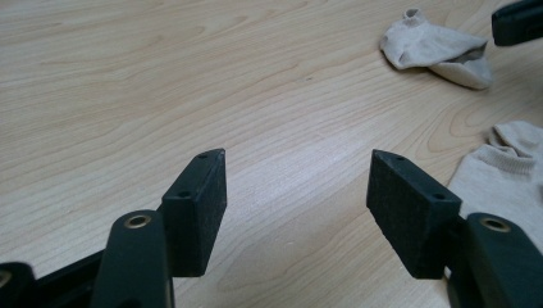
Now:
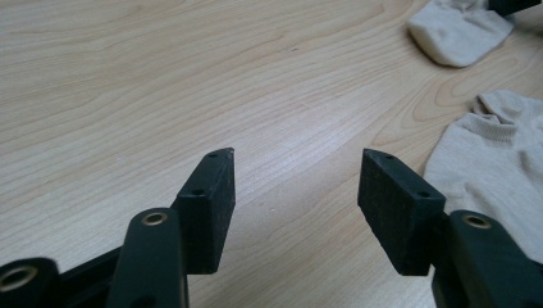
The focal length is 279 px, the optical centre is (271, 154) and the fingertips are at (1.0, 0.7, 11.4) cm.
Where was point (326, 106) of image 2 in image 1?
[341, 136]
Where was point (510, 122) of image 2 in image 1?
[528, 155]
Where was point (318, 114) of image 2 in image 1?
[333, 145]
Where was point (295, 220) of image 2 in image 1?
[312, 254]
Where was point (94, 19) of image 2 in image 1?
[117, 50]
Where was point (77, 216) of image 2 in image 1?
[98, 247]
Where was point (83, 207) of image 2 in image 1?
[104, 238]
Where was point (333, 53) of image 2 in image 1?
[347, 82]
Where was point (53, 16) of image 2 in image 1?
[80, 46]
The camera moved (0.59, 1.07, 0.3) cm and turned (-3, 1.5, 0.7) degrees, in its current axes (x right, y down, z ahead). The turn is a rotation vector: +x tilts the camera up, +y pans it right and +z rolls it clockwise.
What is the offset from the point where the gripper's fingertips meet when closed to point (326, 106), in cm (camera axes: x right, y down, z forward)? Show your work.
Match in image 1: (341, 136)
Lens distortion: small
With the camera's turn undone = (341, 136) rotated by (3, -1.5, -0.7) degrees = (333, 121)
Shift in y = 121 - 106 = 15 px
Pixels from centre = 121 - 154 = -33 px
Depth = (focal length * move down - pixels from centre * move ahead) / shift = (279 * 1.07 - (-33) * 0.3) / 15 = (298.53 - (-9.9)) / 15 = 308.43 / 15 = 20.6 cm
Right of the camera = (x - centre x) * depth / focal length = (326 - 271) * 20.6 / 279 = 4.1 cm
Down from the camera = (y - centre y) * depth / focal length = (106 - 154) * 20.6 / 279 = -3.5 cm
Offset = (right, down, depth) - fingertips = (4.1, -3.5, 20.6) - (1.0, 0.7, 11.4) = (3.1, -4.2, 9.2) cm
If I closed now, would that point be between the fingertips? no
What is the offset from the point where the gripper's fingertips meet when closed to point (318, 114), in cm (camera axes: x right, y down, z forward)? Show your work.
Match in image 1: (333, 145)
Lens distortion: small
With the camera's turn undone = (333, 145) rotated by (3, -1.5, -0.7) degrees = (325, 130)
Shift in y = 130 - 114 = 16 px
Pixels from centre = 130 - 154 = -24 px
Depth = (focal length * move down - pixels from centre * move ahead) / shift = (279 * 1.07 - (-24) * 0.3) / 16 = (298.53 - (-7.2)) / 16 = 305.73 / 16 = 19.1 cm
Right of the camera = (x - centre x) * depth / focal length = (318 - 271) * 19.1 / 279 = 3.2 cm
Down from the camera = (y - centre y) * depth / focal length = (114 - 154) * 19.1 / 279 = -2.7 cm
Offset = (right, down, depth) - fingertips = (3.2, -2.7, 19.1) - (1.0, 0.7, 11.4) = (2.2, -3.4, 7.7) cm
If I closed now, would that point be between the fingertips? no
